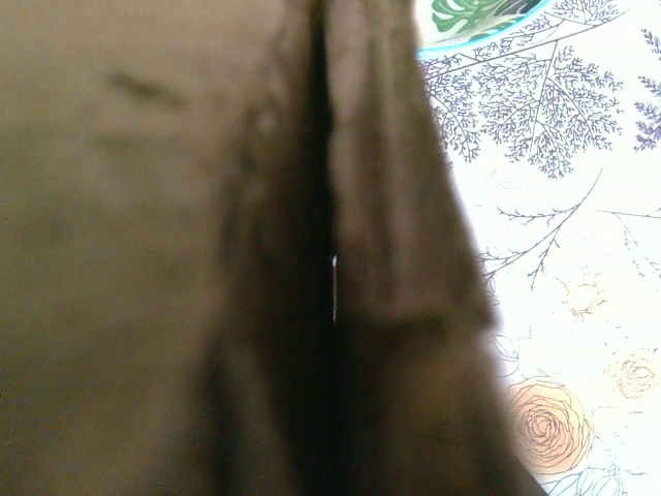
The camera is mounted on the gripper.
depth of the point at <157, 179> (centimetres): 15
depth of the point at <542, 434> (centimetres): 16
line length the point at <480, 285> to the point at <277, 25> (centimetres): 13
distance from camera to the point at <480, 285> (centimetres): 16
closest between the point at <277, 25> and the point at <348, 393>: point at <348, 393>
